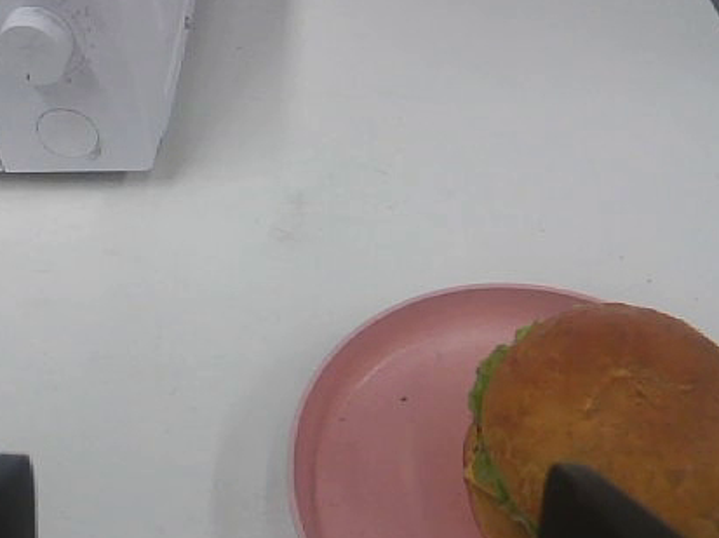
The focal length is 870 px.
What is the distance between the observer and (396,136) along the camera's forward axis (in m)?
0.558

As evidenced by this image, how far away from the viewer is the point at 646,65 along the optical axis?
24.07 inches

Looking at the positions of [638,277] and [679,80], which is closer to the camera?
[638,277]

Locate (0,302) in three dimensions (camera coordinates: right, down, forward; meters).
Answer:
(-0.193, 0.018, 0.457)

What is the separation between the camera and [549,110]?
576 mm

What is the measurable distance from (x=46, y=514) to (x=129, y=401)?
0.066 metres

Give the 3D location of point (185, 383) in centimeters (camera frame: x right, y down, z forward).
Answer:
(-8.5, 5.6, 42.0)

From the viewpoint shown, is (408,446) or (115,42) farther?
(115,42)

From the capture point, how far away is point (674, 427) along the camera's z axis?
302 millimetres

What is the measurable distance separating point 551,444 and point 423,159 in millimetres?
273

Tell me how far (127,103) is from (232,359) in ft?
0.535

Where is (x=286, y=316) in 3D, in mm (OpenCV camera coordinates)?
(-38, 25, 452)

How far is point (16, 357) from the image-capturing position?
43.1cm

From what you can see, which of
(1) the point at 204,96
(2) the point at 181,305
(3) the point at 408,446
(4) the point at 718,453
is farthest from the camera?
(1) the point at 204,96

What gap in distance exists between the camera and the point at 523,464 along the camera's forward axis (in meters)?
0.309

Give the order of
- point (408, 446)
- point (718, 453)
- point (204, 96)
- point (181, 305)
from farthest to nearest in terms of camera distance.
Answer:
point (204, 96) → point (181, 305) → point (408, 446) → point (718, 453)

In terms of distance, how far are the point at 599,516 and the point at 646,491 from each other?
20.5 centimetres

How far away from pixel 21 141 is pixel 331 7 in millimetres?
271

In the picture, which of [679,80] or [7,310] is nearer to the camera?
[7,310]

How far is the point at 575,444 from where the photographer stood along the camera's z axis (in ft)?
0.988

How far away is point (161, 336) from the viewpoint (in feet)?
1.447

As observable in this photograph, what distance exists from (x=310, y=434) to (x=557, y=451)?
12.0 cm

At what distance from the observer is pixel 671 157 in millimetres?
543
